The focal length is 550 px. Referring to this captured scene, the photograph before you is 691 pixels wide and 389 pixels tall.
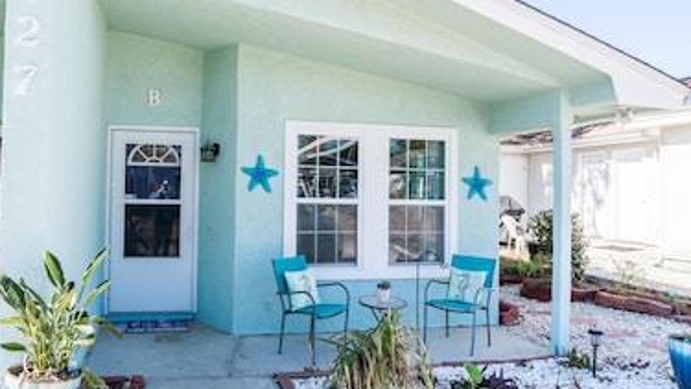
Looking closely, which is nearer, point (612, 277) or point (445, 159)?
point (445, 159)

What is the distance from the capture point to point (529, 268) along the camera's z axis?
34.4ft

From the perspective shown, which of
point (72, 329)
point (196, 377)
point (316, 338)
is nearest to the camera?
point (72, 329)

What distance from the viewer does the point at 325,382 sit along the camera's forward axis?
507 cm

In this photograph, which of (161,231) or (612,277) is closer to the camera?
(161,231)

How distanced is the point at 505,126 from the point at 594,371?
10.0 feet

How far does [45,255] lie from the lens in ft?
12.1

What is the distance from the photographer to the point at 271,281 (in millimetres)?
6703

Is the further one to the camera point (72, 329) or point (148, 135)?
point (148, 135)

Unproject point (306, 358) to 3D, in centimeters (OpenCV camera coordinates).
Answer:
(-44, 173, 590)

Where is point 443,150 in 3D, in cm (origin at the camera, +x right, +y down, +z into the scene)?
(126, -60, 753)

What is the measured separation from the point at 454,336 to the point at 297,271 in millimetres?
2229

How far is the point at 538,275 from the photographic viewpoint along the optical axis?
1029cm

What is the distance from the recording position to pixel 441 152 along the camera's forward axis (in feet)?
24.7

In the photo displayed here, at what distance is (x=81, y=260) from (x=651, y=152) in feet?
44.0

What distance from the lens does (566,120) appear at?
6.48 m

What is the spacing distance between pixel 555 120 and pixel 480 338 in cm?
273

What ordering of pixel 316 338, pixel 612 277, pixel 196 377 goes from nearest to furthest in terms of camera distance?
pixel 196 377 < pixel 316 338 < pixel 612 277

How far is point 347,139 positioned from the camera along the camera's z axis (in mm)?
7031

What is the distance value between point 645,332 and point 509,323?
1631 millimetres

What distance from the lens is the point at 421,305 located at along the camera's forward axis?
7.44 m

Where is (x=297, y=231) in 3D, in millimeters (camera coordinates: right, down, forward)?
(-623, 455, 6854)

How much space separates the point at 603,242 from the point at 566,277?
1039 cm
